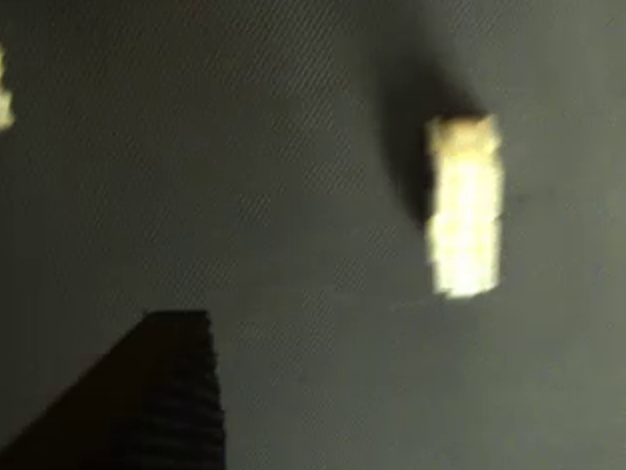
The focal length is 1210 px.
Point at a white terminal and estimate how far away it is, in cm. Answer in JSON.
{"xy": [467, 205], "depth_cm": 24.1}
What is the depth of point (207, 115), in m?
0.24
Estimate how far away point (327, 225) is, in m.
0.25
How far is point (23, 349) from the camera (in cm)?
25.9
